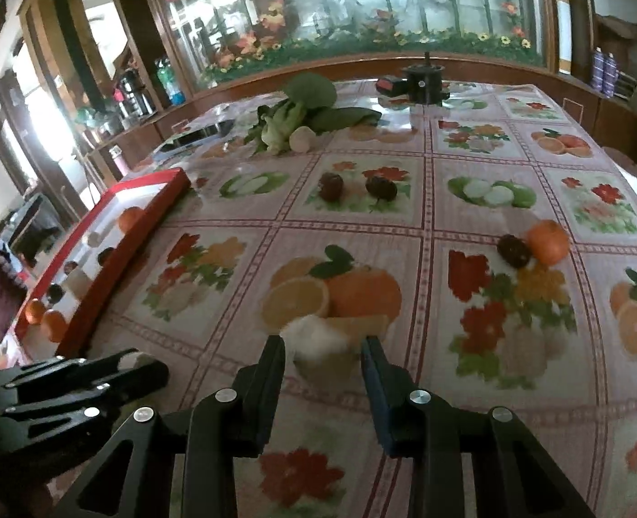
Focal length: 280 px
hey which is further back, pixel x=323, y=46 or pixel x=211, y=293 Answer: Pixel x=323, y=46 is further.
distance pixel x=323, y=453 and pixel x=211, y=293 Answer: About 136 millimeters.
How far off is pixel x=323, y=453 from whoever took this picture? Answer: About 110 millimeters.
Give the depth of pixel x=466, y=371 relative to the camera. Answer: 121 millimeters or so.
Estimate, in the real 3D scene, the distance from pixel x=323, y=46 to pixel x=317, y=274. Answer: 1246 millimeters or so.
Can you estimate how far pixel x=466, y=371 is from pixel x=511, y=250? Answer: Just about 84 millimeters.
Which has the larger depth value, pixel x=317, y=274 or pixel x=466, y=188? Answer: That would be pixel x=466, y=188.
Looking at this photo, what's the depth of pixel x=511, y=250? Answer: About 148 millimeters from the camera.
